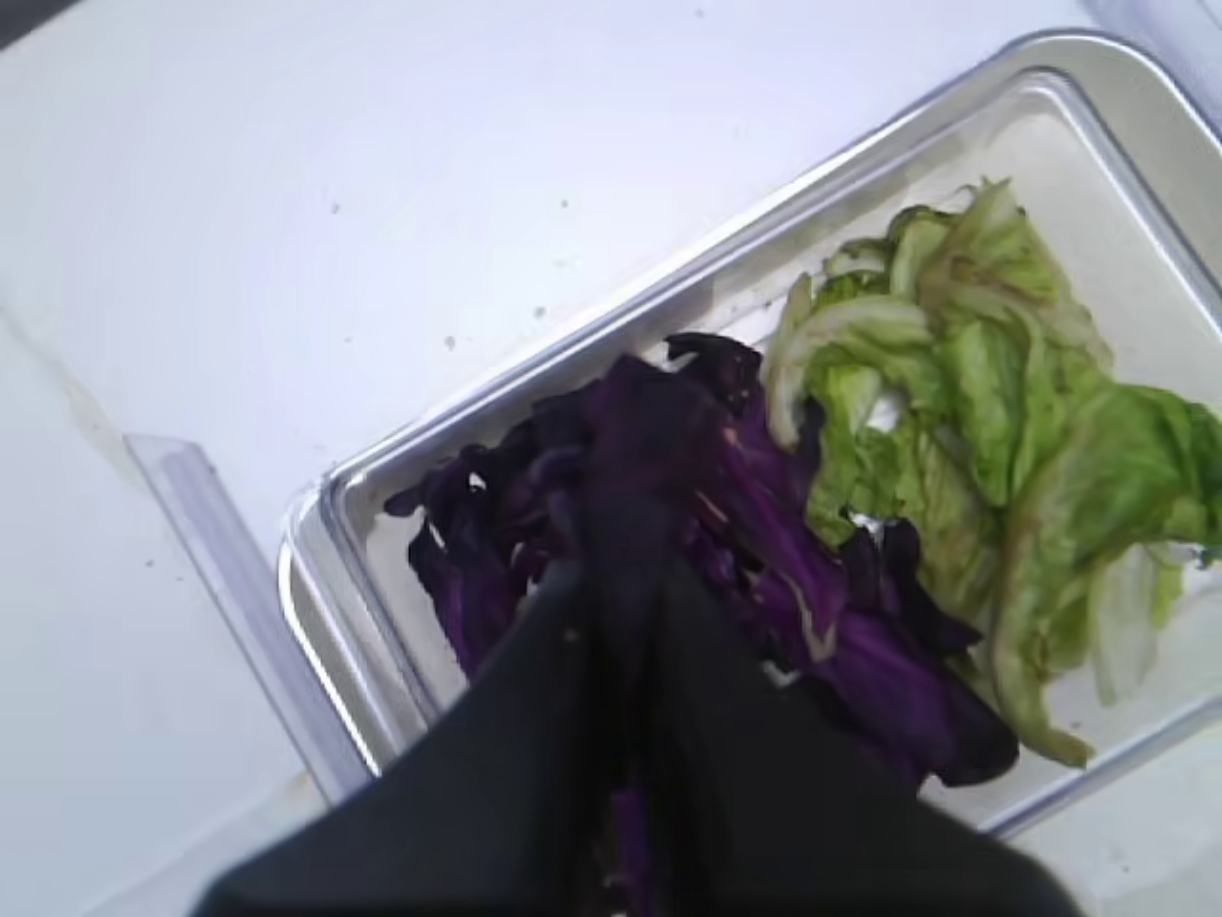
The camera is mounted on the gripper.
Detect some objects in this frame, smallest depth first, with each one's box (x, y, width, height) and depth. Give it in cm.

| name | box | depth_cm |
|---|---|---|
| green lettuce leaf | [987, 384, 235, 382] | 20.7 |
| green lettuce leaf | [1010, 336, 101, 159] | 20.8 |
| green lettuce leaf | [938, 321, 89, 187] | 20.8 |
| green lettuce leaf | [1037, 575, 53, 105] | 20.9 |
| green lettuce leaf | [1088, 544, 71, 161] | 21.1 |
| green lettuce leaf | [1149, 562, 35, 67] | 21.7 |
| green lettuce leaf | [916, 181, 195, 188] | 22.0 |
| green lettuce leaf | [764, 296, 177, 153] | 22.6 |
| green lettuce leaf | [888, 418, 113, 205] | 22.8 |
| green lettuce leaf | [890, 212, 59, 88] | 22.9 |
| green lettuce leaf | [886, 204, 73, 42] | 23.4 |
| green lettuce leaf | [768, 273, 45, 88] | 23.5 |
| green lettuce leaf | [808, 363, 74, 181] | 23.5 |
| green lettuce leaf | [823, 239, 71, 38] | 23.7 |
| green lettuce leaf | [815, 269, 75, 39] | 23.9 |
| metal tray | [281, 32, 941, 801] | 24.9 |
| clear plastic strip | [126, 436, 246, 368] | 26.1 |

